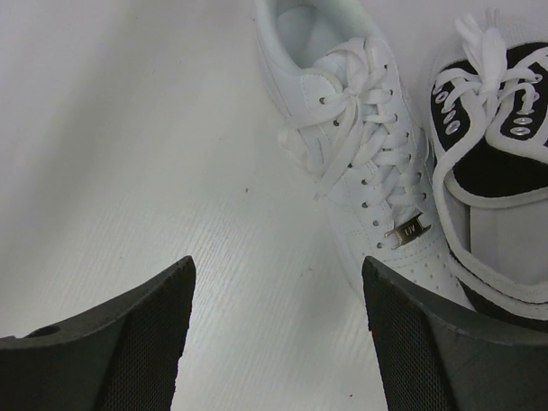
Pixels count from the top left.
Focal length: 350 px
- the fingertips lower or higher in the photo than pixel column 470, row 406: higher
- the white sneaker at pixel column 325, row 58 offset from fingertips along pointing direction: 4 inches
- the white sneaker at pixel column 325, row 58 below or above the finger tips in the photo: above
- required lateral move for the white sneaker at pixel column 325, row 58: right
